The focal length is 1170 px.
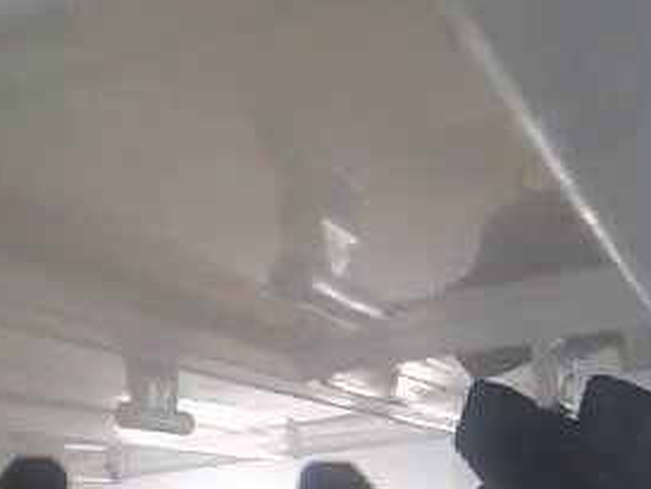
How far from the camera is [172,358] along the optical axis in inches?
8.79

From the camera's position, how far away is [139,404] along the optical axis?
0.26 meters

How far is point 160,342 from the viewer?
0.671 ft

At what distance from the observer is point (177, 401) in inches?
10.77

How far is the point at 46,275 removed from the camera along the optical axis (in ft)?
0.51

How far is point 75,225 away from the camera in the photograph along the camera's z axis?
0.14 meters
